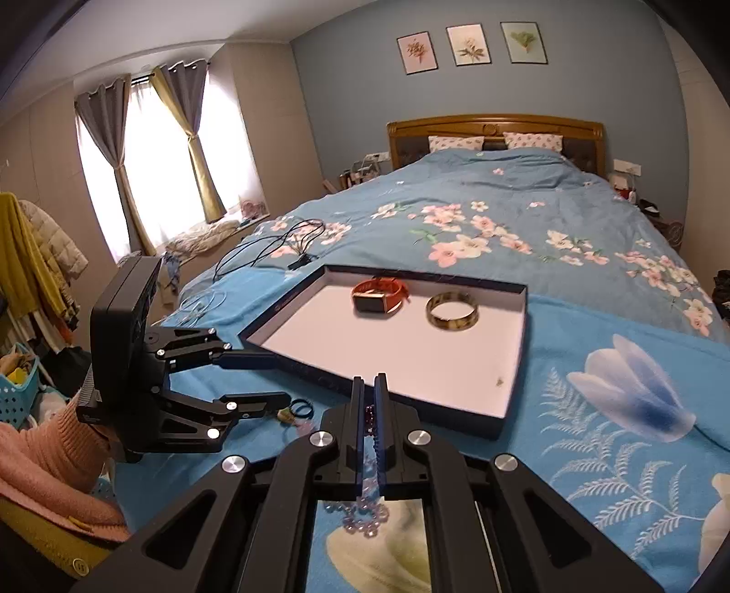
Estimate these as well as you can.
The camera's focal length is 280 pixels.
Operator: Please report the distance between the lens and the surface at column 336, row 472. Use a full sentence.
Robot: The surface at column 336, row 472 appears at a camera distance of 7.1 cm.
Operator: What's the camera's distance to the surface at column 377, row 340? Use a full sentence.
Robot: The surface at column 377, row 340 lies at roughly 30.5 cm from the camera.
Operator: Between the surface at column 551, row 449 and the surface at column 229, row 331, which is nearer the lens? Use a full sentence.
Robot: The surface at column 229, row 331 and the surface at column 551, row 449 differ in depth, and the closer of them is the surface at column 551, row 449.
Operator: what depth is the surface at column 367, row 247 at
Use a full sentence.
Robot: The surface at column 367, row 247 sits 64.8 cm from the camera.
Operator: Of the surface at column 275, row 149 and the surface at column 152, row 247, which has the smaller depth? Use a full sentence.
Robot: The nearer to the camera, of the surface at column 275, row 149 and the surface at column 152, row 247, is the surface at column 152, row 247.
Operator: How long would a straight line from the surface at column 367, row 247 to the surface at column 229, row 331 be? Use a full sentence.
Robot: Measured in 3D, the distance from the surface at column 367, row 247 to the surface at column 229, row 331 is 38.3 cm.
